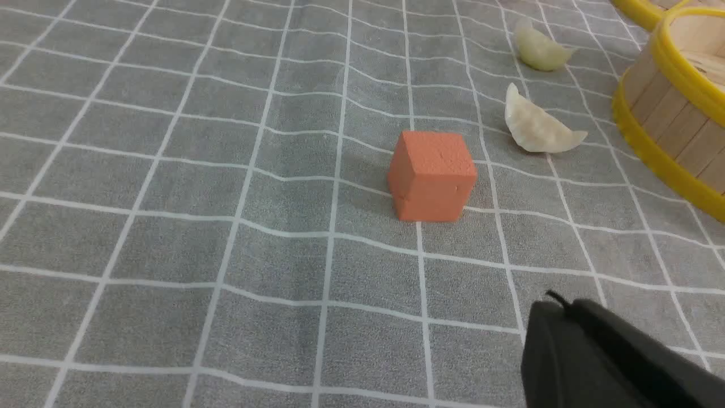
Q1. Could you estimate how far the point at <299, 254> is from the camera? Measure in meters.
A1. 0.250 m from the camera.

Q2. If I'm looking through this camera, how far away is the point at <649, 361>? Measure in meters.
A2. It's roughly 0.090 m from the lens.

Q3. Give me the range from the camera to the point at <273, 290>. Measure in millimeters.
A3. It's roughly 234 mm from the lens.

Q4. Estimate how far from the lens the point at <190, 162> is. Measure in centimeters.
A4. Estimated at 27.9 cm.

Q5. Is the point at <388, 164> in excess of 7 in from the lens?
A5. Yes

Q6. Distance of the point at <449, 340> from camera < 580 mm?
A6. Yes

